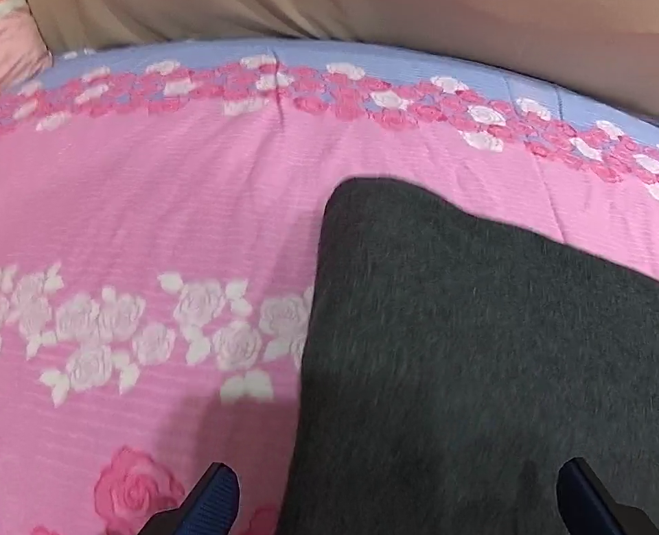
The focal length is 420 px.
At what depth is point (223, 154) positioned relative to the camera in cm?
27.0

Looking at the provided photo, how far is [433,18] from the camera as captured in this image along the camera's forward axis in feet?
1.286

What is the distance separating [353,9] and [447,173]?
10.50 inches

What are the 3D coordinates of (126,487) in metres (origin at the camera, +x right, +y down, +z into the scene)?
(-0.077, 0.073, 0.126)

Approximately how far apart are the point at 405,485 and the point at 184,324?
11.9 cm

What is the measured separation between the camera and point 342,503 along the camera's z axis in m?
0.095

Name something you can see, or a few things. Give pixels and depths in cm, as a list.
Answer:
- bed (87,250): 20.6 cm

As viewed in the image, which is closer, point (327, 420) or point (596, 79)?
point (327, 420)

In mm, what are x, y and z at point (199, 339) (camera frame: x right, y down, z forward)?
(-55, 28, 172)

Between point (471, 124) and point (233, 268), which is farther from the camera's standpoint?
point (471, 124)

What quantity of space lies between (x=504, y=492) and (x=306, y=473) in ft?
0.182

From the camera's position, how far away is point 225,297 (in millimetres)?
188

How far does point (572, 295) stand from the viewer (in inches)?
6.08

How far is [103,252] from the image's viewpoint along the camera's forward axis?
0.672ft

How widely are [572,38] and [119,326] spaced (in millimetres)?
477

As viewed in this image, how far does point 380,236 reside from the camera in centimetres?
16.1

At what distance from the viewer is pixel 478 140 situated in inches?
12.49
